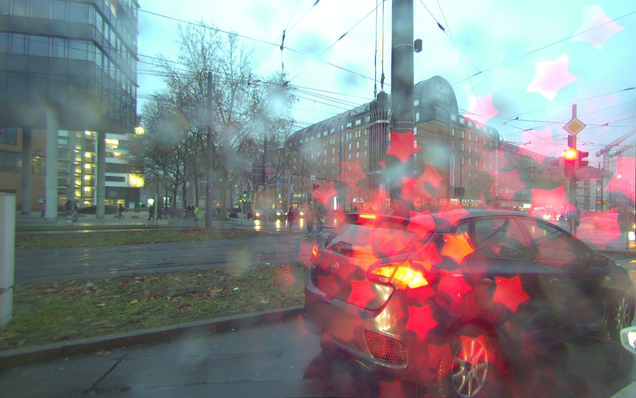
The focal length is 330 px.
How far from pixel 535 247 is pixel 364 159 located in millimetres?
3731

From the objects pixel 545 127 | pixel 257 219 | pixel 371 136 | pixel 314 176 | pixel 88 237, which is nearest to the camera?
pixel 371 136

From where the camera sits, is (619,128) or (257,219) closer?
(619,128)

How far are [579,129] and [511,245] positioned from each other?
965cm

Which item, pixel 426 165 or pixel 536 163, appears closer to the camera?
pixel 536 163

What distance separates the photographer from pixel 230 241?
14395 millimetres

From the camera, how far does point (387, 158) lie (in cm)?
615

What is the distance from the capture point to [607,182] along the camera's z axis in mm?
9681

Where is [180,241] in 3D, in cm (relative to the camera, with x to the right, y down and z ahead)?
(-597, 165, 1393)

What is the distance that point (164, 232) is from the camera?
17141 millimetres

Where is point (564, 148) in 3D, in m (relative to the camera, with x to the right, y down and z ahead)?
(21.16, -4.43, 28.26)

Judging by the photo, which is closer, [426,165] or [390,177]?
[390,177]

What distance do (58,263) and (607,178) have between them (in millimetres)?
15576

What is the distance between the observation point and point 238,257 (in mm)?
9910

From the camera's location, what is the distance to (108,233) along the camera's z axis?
1597 centimetres

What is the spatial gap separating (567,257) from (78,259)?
1073cm

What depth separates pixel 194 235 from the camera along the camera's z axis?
52.6ft

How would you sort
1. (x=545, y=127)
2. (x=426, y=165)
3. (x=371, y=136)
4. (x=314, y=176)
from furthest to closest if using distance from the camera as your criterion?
(x=426, y=165)
(x=314, y=176)
(x=545, y=127)
(x=371, y=136)

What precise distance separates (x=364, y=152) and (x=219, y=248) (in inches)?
285

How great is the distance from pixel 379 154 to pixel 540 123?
24.9 feet

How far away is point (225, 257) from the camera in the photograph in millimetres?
9770

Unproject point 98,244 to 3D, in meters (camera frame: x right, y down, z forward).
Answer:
(-8.50, 1.58, 12.51)

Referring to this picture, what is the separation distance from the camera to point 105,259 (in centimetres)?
931
